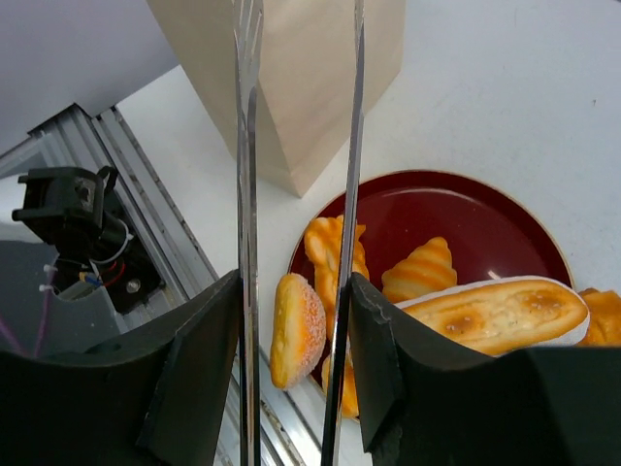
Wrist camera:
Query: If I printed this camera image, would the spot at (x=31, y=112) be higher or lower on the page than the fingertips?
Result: In the camera image, the spot at (x=31, y=112) appears higher than the fingertips.
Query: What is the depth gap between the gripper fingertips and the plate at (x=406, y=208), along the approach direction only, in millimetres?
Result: Roughly 249 millimeters.
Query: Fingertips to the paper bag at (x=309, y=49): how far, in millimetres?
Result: The gap is 271 millimeters.
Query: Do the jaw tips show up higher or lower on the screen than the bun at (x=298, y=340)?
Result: In the shot, the jaw tips appear higher than the bun at (x=298, y=340).
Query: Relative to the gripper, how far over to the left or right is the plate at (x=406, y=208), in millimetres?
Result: 124 millimeters right, roughly.
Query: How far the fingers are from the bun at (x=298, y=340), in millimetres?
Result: That's about 218 millimeters.
